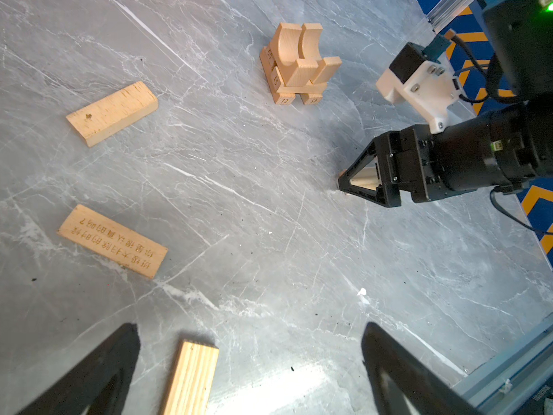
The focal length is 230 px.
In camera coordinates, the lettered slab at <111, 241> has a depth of 16.7 cm.
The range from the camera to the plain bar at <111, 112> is 19.4 cm.
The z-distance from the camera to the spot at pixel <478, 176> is 21.4 cm.
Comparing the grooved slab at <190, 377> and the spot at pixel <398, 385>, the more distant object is the grooved slab at <190, 377>.
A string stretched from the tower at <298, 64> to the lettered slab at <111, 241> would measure 24.5 cm.
